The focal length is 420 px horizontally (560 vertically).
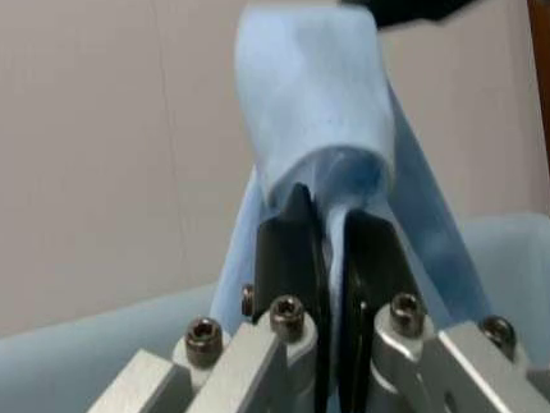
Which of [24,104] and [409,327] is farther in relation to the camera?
[24,104]

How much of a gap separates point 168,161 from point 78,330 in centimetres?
23.9

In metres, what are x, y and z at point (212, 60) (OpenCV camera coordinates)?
(-0.106, -0.187, 0.712)

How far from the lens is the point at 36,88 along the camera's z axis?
2.095 feet

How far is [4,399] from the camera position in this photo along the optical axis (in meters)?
0.495

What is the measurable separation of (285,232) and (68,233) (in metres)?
0.605

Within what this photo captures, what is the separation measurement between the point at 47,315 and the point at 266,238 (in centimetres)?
61.9

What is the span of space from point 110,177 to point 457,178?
2.058 ft

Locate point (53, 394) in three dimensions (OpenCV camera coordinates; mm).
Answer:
(-274, 174, 508)

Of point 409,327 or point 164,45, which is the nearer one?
point 409,327

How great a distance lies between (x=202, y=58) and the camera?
0.708 metres

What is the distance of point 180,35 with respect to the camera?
0.701 m

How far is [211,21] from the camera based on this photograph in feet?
2.346

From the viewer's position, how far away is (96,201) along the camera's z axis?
653 millimetres

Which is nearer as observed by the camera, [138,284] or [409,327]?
[409,327]

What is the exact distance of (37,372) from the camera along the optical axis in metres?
0.512

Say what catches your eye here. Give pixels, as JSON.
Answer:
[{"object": "shirt", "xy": [314, 85]}]

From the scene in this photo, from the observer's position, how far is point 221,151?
710 mm
